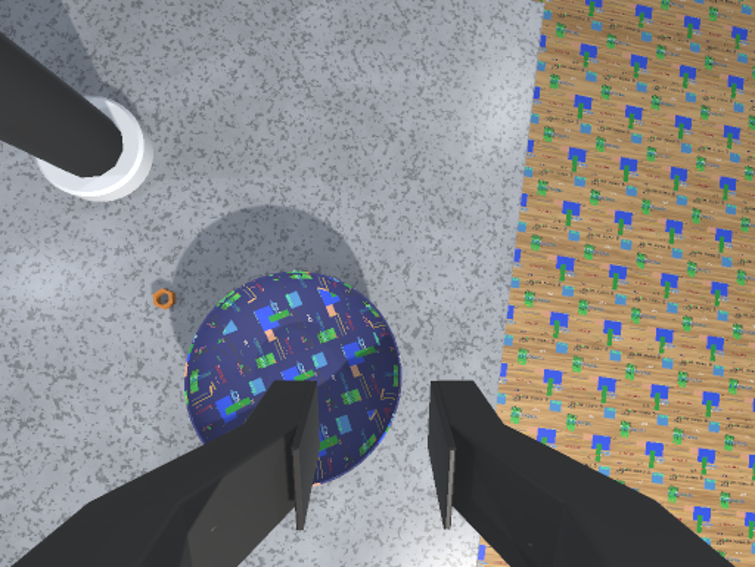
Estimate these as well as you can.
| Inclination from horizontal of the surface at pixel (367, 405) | 41 deg |
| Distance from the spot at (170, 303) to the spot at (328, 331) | 14 cm |
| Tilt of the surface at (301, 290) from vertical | 43 deg |
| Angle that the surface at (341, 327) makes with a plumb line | 61 deg |
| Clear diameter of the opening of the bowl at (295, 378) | 17 cm |
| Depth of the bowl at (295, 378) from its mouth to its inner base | 5 cm |
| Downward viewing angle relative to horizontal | 83 deg |
